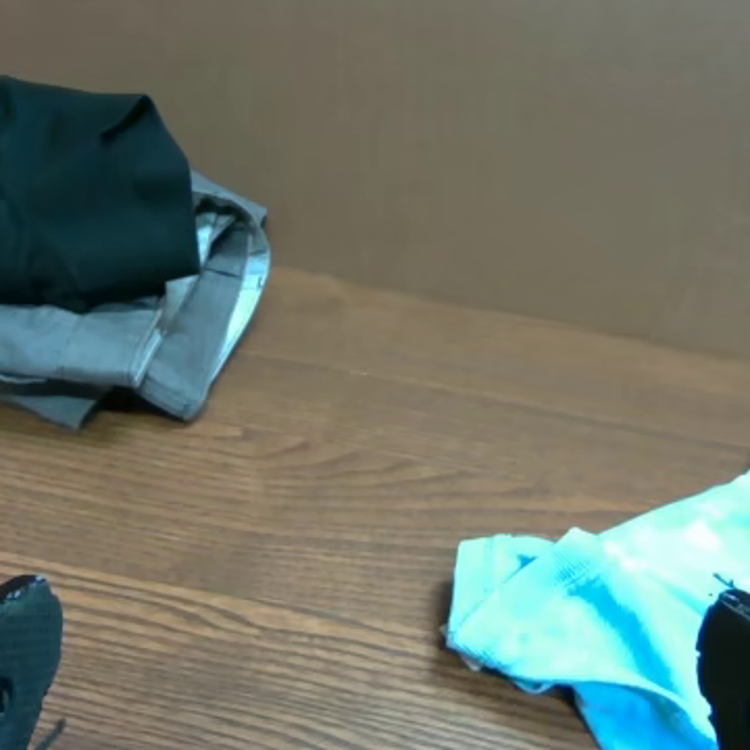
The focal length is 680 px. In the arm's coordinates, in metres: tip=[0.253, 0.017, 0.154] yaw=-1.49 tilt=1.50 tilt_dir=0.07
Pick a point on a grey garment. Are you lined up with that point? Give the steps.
Grey garment: pixel (42, 357)
Spot straight below the gripper: below the picture
Gap right in the picture ≈ -0.153 m
Gap up in the picture ≈ 0.231 m
Picture right, in the arm's axes = (cos(yaw), sin(yaw)) = (cos(-1.49), sin(-1.49)) = (0.081, -0.997)
Picture up, in the arm's axes = (-sin(yaw), cos(yaw)) = (0.997, 0.081)
Move = gap right × picture right + gap up × picture up = -0.153 × (0.081, -0.997) + 0.231 × (0.997, 0.081) = (0.218, 0.171) m
Target = tip + move = (0.253, 0.017) + (0.218, 0.171) = (0.471, 0.188) m
Distance to move = √(0.218² + 0.171²) = 0.277 m
Lined up (within 0.02 m)? 0.277 ≥ 0.02, so no
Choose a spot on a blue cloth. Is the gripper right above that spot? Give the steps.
Blue cloth: pixel (580, 607)
Spot straight below the gripper: below the picture
Gap right in the picture ≈ 0.111 m
Gap up in the picture ≈ 0.134 m
Picture right, in the arm's axes = (cos(yaw), sin(yaw)) = (cos(-1.49), sin(-1.49)) = (0.081, -0.997)
Picture up, in the arm's axes = (-sin(yaw), cos(yaw)) = (0.997, 0.081)
Move = gap right × picture right + gap up × picture up = 0.111 × (0.081, -0.997) + 0.134 × (0.997, 0.081) = (0.143, -0.100) m
Target = tip + move = (0.253, 0.017) + (0.143, -0.100) = (0.396, -0.083) m
Distance to move = √(0.143² + (-0.100)²) = 0.174 m
Lined up (within 0.02 m)? 0.174 ≥ 0.02, so no
